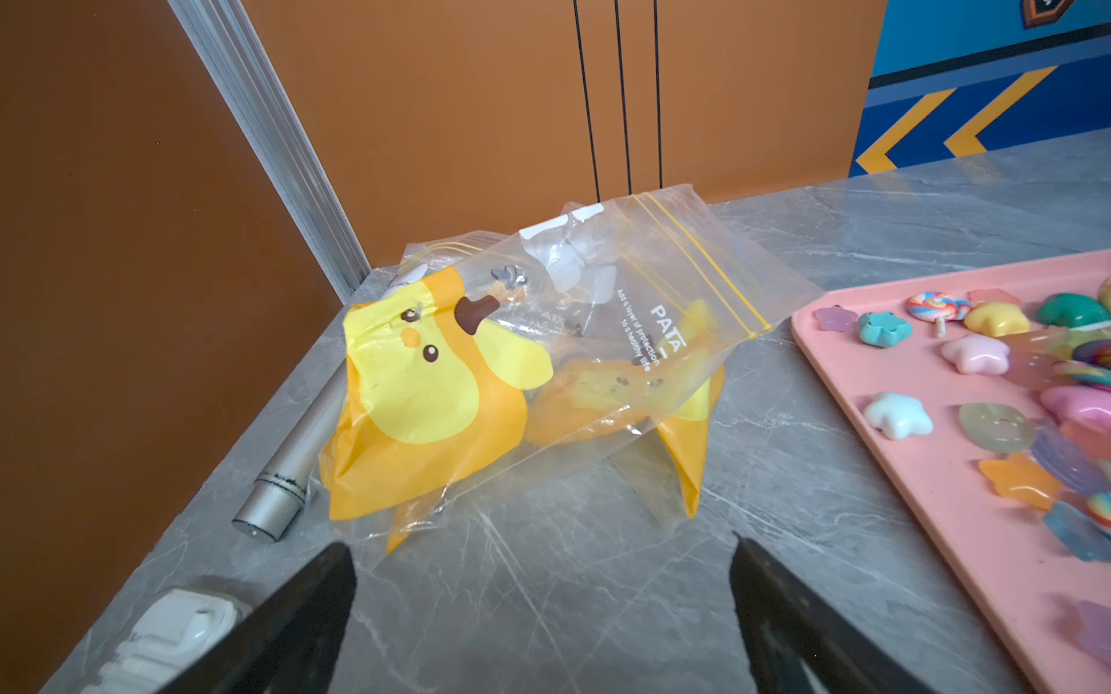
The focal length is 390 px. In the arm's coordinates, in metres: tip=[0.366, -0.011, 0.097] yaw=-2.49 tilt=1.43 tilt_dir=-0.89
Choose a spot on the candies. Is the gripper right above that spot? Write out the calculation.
Candies: pixel (974, 355)
Going straight down, the gripper lands at: (586, 684)
Error right in the image ~ 0.209 m
Error up in the image ~ 0.107 m
Image right, in the arm's axes = (cos(yaw), sin(yaw)) = (cos(-2.49), sin(-2.49)) = (-0.795, -0.606)
Image up, in the arm's axes = (-sin(yaw), cos(yaw)) = (0.606, -0.795)
Move = error right * image right + error up * image up = 0.209 * (-0.795, -0.606) + 0.107 * (0.606, -0.795) = (-0.101, -0.212) m
Goal = tip + move = (0.366, -0.011) + (-0.101, -0.212) = (0.265, -0.223) m
Length of the move = sqrt((-0.101)**2 + (-0.212)**2) = 0.235 m
Lined up (within 0.02 m)? 0.235 >= 0.02, so no
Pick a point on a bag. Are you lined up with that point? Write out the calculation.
Bag: pixel (510, 372)
Going straight down, the gripper lands at: (586, 684)
Error right in the image ~ -0.020 m
Error up in the image ~ 0.097 m
Image right, in the arm's axes = (cos(yaw), sin(yaw)) = (cos(-2.49), sin(-2.49)) = (-0.795, -0.606)
Image up, in the arm's axes = (-sin(yaw), cos(yaw)) = (0.606, -0.795)
Move = error right * image right + error up * image up = -0.020 * (-0.795, -0.606) + 0.097 * (0.606, -0.795) = (0.075, -0.065) m
Goal = tip + move = (0.366, -0.011) + (0.075, -0.065) = (0.441, -0.076) m
Length of the move = sqrt(0.075**2 + (-0.065)**2) = 0.099 m
Lined up (within 0.02 m)? 0.099 >= 0.02, so no
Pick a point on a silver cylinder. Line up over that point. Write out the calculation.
Silver cylinder: pixel (289, 473)
Going straight down, the gripper lands at: (586, 684)
Error right in the image ~ -0.158 m
Error up in the image ~ 0.091 m
Image right, in the arm's axes = (cos(yaw), sin(yaw)) = (cos(-2.49), sin(-2.49)) = (-0.795, -0.606)
Image up, in the arm's axes = (-sin(yaw), cos(yaw)) = (0.606, -0.795)
Move = error right * image right + error up * image up = -0.158 * (-0.795, -0.606) + 0.091 * (0.606, -0.795) = (0.181, 0.023) m
Goal = tip + move = (0.366, -0.011) + (0.181, 0.023) = (0.547, 0.012) m
Length of the move = sqrt(0.181**2 + 0.023**2) = 0.182 m
Lined up already (within 0.02 m)? 0.182 >= 0.02, so no
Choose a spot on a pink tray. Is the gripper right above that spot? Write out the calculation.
Pink tray: pixel (937, 482)
Going straight down, the gripper lands at: (586, 684)
Error right in the image ~ 0.155 m
Error up in the image ~ 0.054 m
Image right, in the arm's axes = (cos(yaw), sin(yaw)) = (cos(-2.49), sin(-2.49)) = (-0.795, -0.606)
Image up, in the arm's axes = (-sin(yaw), cos(yaw)) = (0.606, -0.795)
Move = error right * image right + error up * image up = 0.155 * (-0.795, -0.606) + 0.054 * (0.606, -0.795) = (-0.091, -0.137) m
Goal = tip + move = (0.366, -0.011) + (-0.091, -0.137) = (0.275, -0.148) m
Length of the move = sqrt((-0.091)**2 + (-0.137)**2) = 0.164 m
Lined up (within 0.02 m)? 0.164 >= 0.02, so no
